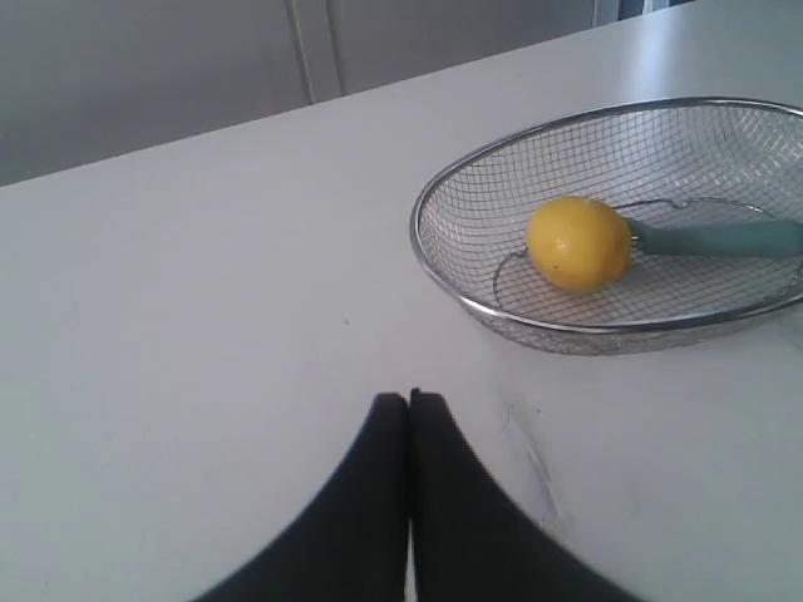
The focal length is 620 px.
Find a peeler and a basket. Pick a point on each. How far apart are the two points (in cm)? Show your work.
Peeler: pixel (715, 237), depth ≈ 39.6 cm
Basket: pixel (433, 201), depth ≈ 40.5 cm
Offset across the image ≈ 18.1 cm
Depth offset = 40.5 - 39.6 = 0.9 cm
Straight-line distance = sqrt(offset across the image^2 + depth offset^2) = sqrt(18.1^2 + 0.9^2) = 18.1 cm
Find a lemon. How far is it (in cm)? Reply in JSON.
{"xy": [577, 245], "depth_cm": 36.1}
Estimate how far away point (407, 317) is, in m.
0.401
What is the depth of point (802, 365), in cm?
34.1
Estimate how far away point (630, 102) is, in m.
0.609
